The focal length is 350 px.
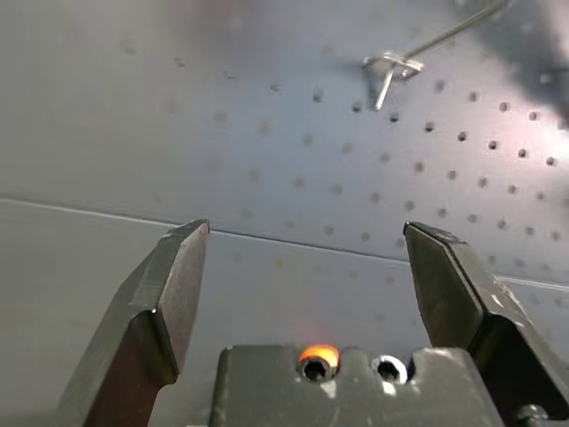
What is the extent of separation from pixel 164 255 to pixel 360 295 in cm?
15.6

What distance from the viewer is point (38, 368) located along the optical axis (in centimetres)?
18.6

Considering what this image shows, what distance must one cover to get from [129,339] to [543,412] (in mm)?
81

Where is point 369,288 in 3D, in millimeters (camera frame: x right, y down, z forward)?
(55, 47, 223)

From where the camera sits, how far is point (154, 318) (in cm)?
7.8

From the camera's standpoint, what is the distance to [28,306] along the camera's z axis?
0.588 ft

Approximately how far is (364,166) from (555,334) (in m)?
0.199

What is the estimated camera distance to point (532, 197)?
21.8cm

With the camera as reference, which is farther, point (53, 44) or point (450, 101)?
point (450, 101)

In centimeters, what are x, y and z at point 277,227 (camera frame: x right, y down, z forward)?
(-0.3, 0.7, 19.8)

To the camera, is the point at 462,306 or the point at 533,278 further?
the point at 533,278

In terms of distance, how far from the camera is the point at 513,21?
7.13 inches

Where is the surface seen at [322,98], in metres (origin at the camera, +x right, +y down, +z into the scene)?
(0.020, -0.059, 0.177)

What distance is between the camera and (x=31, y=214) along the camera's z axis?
17.0cm

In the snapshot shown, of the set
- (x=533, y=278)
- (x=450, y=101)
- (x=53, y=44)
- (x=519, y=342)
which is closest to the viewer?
(x=519, y=342)

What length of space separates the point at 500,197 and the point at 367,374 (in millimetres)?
201

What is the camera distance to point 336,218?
0.203m

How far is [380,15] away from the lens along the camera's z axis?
0.170 m

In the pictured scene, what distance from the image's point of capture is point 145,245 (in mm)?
183

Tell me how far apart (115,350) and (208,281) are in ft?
0.431

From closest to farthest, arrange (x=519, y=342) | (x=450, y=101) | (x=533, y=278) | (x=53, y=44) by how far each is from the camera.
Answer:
(x=519, y=342), (x=53, y=44), (x=450, y=101), (x=533, y=278)

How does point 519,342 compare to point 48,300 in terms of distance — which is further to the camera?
point 48,300

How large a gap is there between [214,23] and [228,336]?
0.166 metres
